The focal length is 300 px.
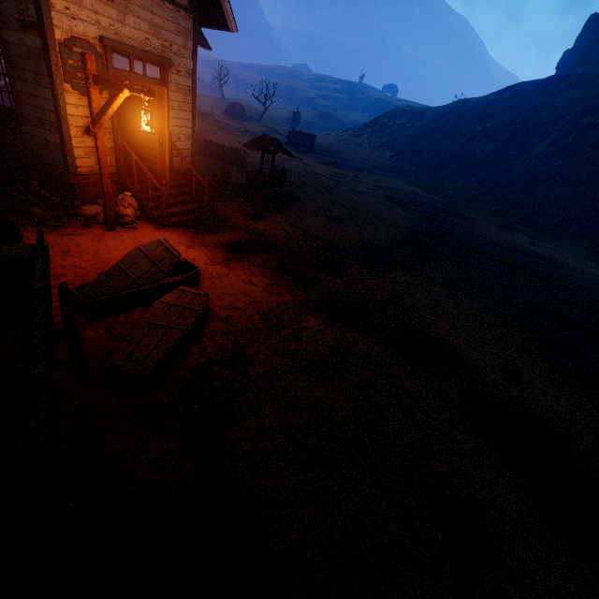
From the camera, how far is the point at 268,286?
641 centimetres

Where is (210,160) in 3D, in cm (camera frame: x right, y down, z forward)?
(-492, -765, 1648)

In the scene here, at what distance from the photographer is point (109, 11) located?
21.2 ft

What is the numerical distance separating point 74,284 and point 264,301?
329 centimetres

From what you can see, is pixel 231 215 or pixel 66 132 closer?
pixel 66 132

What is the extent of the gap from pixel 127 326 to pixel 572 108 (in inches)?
1728

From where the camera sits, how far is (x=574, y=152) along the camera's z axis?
77.1 ft

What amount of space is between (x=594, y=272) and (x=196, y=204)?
55.2ft

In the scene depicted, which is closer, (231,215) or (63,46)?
(63,46)

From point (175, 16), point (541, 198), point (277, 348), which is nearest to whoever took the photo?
point (277, 348)

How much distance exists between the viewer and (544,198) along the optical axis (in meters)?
21.8

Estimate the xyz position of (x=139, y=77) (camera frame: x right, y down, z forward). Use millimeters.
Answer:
(-3992, -5561, 7492)

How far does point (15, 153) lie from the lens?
24.7 feet

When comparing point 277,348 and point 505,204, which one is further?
point 505,204

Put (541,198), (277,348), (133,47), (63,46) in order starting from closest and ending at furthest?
(277,348)
(63,46)
(133,47)
(541,198)

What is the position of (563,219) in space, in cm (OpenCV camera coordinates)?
(1797, -544, 2036)

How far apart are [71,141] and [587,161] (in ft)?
102

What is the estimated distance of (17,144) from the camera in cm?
741

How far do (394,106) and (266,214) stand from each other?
7975 cm

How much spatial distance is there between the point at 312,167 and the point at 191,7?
17.1 meters

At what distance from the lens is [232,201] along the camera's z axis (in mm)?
11344

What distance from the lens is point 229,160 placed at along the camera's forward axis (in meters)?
17.7

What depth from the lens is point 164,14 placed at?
7.51 m
